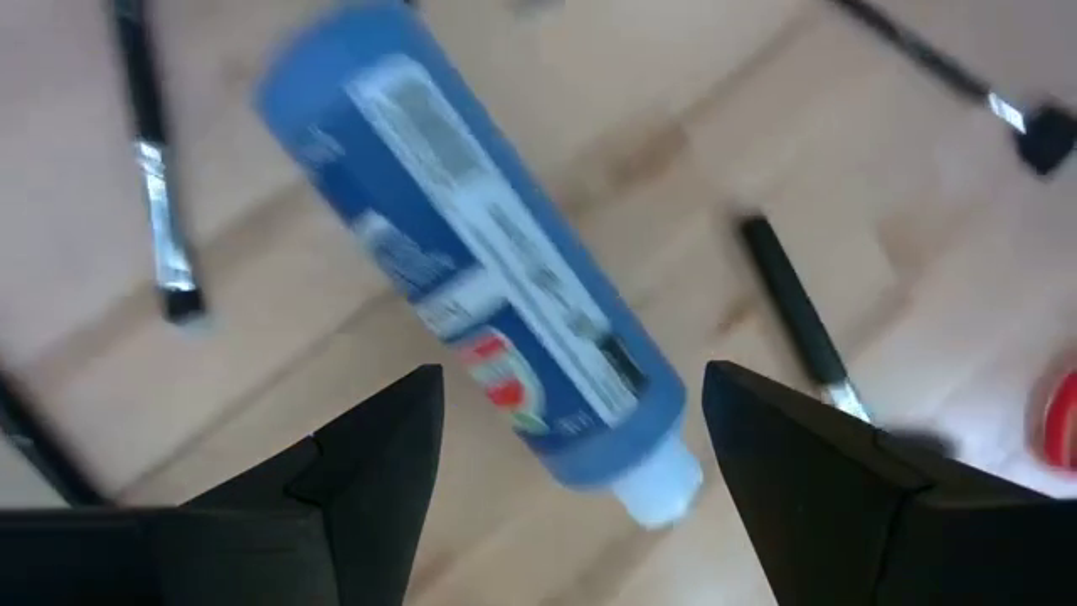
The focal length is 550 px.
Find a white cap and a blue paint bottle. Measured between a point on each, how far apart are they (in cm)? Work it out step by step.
White cap: pixel (657, 489), depth ≈ 15.8 cm
Blue paint bottle: pixel (372, 111), depth ≈ 12.5 cm
Difference across the image ≈ 12.2 cm
Depth difference = 15.8 − 12.5 = 3.3 cm
Distance = √(difference across the image² + depth difference²) = √(12.2² + 3.3²) = 12.6 cm
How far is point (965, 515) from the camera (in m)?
0.054
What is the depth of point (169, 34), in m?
0.155
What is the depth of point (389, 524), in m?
0.076
